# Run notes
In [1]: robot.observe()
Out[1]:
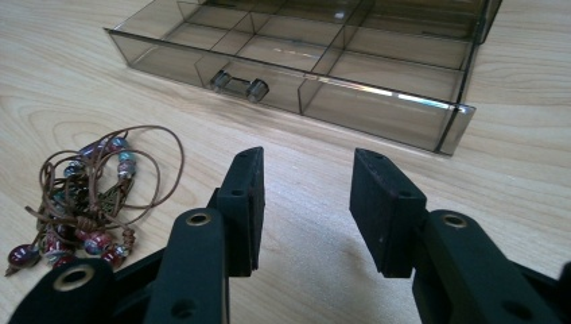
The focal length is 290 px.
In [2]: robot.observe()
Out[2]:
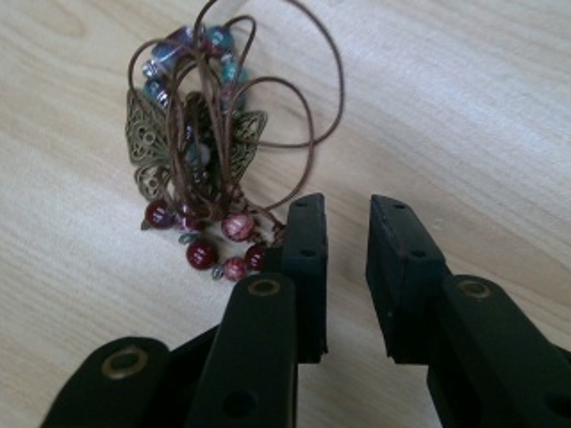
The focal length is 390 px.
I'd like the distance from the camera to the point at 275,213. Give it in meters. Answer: 0.126
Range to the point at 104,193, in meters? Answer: 0.135
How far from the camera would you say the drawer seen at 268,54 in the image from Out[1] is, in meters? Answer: 0.209
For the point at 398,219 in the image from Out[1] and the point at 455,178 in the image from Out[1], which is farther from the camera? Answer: point at 455,178 in the image from Out[1]
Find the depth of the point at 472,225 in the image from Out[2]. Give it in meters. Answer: 0.116
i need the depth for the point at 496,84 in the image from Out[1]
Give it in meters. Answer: 0.164
